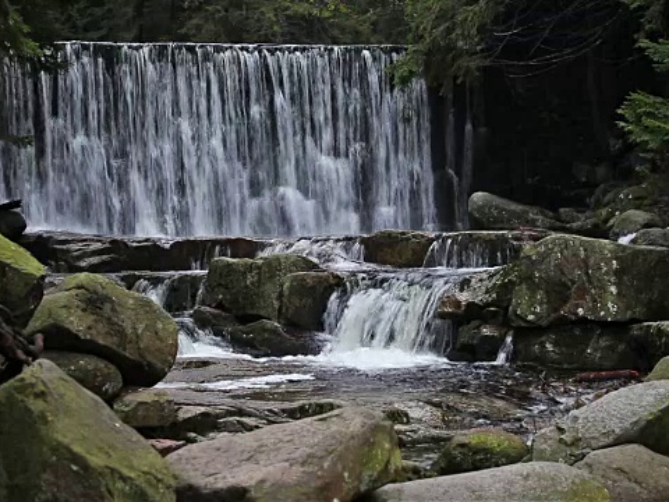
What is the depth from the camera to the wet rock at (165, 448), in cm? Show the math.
Opposite edges: (148, 441), (187, 443)
Real size across the view ≈ 27.4 cm
Apparent size = √((187 − 148)² + (443 − 441)²) = 39 px
Focal length ≈ 970 px
Distance = focal length × real size / apparent size = 970 × 27.4 / 39 = 681.5 cm
